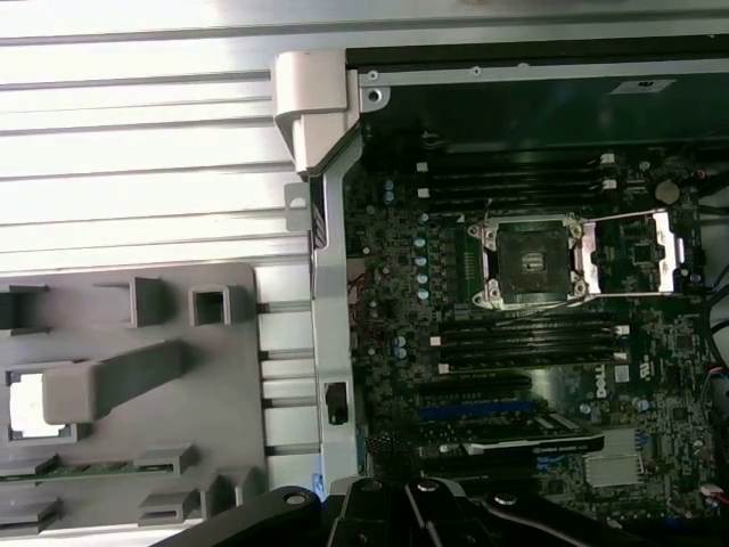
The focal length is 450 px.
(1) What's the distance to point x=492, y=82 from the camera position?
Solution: Roughly 218 millimetres
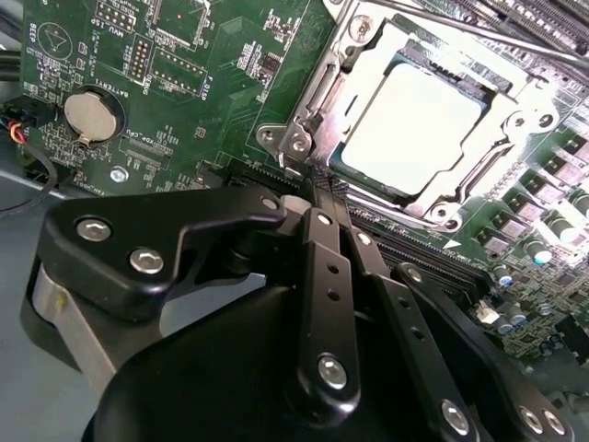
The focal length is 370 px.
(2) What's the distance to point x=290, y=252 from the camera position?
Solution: Roughly 112 millimetres
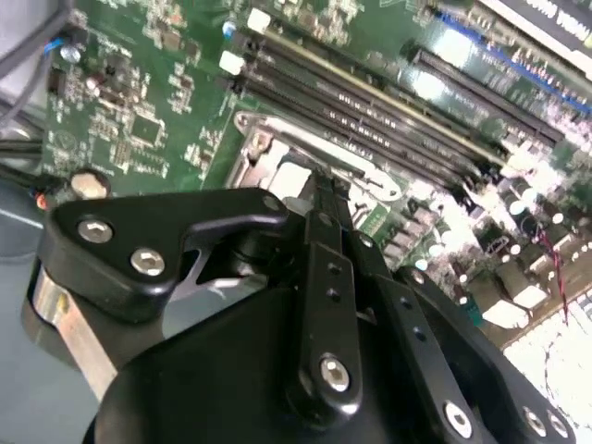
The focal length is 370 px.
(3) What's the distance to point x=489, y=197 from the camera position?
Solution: Roughly 192 millimetres
